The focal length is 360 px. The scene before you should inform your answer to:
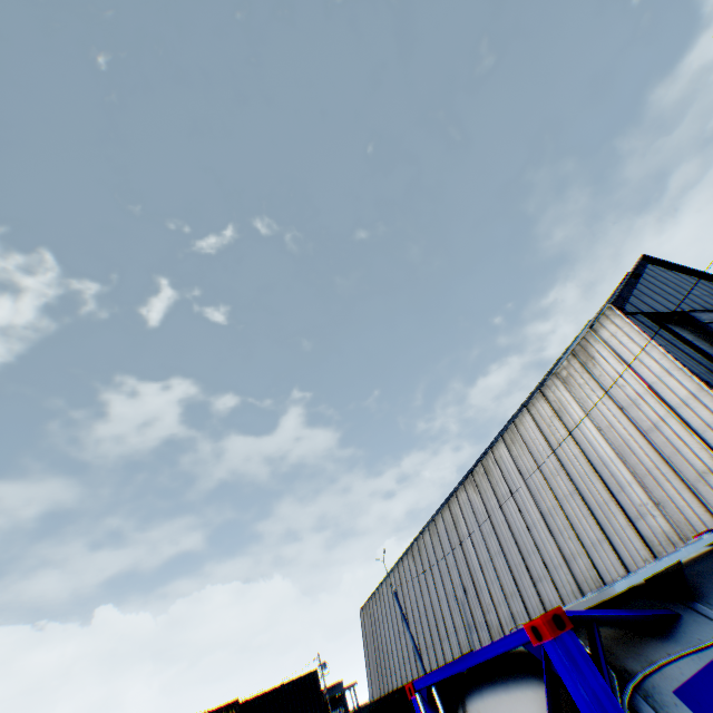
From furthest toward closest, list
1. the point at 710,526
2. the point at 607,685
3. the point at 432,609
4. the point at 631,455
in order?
the point at 432,609, the point at 631,455, the point at 710,526, the point at 607,685

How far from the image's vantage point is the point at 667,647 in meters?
2.83

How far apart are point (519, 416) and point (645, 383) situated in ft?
24.6

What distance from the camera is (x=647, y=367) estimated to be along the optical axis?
1442cm

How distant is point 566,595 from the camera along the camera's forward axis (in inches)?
672

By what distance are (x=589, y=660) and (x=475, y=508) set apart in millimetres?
24717

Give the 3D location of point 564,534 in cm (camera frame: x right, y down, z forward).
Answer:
(1021, 873, 1752)

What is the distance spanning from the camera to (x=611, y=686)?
7.67 ft

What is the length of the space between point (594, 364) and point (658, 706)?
673 inches

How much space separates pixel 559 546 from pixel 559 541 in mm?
214

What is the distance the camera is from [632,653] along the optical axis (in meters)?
2.80

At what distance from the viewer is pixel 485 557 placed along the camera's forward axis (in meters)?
23.1

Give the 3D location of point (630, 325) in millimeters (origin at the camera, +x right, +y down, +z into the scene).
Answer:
(11730, -1314, 15289)

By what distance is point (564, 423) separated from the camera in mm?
18109

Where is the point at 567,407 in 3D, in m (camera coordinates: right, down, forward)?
(10.66, 2.56, 18.00)

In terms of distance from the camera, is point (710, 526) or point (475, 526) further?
point (475, 526)

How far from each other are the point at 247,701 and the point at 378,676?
2039 centimetres

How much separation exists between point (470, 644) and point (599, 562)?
1339cm

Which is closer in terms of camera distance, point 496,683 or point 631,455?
point 496,683

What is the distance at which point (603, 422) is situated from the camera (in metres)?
16.1

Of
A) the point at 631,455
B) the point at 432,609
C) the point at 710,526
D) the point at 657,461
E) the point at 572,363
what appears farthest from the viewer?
the point at 432,609

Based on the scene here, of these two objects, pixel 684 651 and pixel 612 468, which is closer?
pixel 684 651

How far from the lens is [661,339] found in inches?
612
